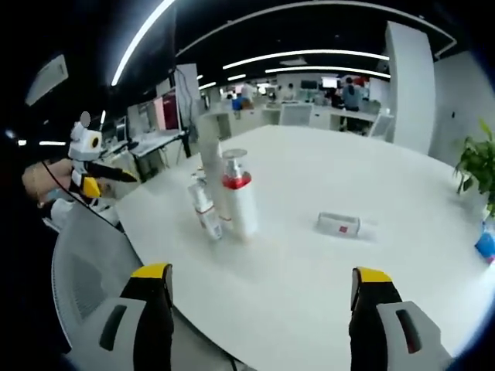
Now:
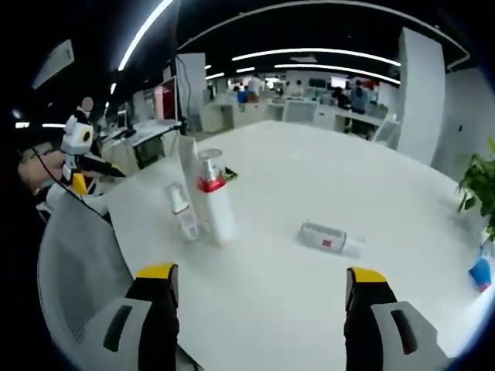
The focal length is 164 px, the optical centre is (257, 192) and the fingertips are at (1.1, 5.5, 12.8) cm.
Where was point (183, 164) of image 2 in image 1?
[206, 164]
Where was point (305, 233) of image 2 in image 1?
[323, 222]
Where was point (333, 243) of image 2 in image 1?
[349, 229]
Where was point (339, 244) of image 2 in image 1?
[354, 229]
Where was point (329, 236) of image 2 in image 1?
[345, 222]
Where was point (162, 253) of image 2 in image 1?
[185, 253]
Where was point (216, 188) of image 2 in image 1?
[243, 185]
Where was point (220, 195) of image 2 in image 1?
[244, 193]
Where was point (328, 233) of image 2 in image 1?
[343, 220]
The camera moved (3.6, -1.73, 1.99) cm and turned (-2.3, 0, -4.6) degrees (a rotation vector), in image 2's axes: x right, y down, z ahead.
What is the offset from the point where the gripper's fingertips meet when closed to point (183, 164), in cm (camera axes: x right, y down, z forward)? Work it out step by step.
Match in image 1: (206, 164)
Lens distortion: too large to triangulate
Estimated depth ≈ 24.3 cm
Right of the camera ≈ -11.9 cm
Down from the camera ≈ -4.6 cm
Offset = (right, down, depth) - fingertips = (-11.9, -4.6, 24.3) - (1.1, 5.5, 12.8) = (-13.0, -10.1, 11.5) cm
Would closing now pinch that exact spot? no
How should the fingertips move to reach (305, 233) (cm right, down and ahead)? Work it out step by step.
Match in image 1: (323, 222)
Lens distortion: too large to triangulate
Estimated depth ≈ 27.3 cm
Right of the camera ≈ 8.6 cm
Down from the camera ≈ 7.2 cm
Offset = (right, down, depth) - fingertips = (8.6, 7.2, 27.3) - (1.1, 5.5, 12.8) = (7.5, 1.7, 14.5) cm
Would closing now pinch that exact spot? no
